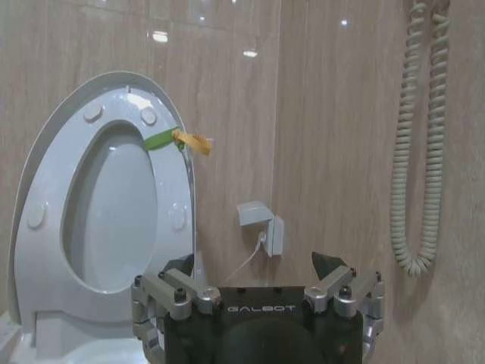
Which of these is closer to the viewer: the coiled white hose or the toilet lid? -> It's the coiled white hose.
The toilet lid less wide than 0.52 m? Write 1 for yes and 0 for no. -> 1
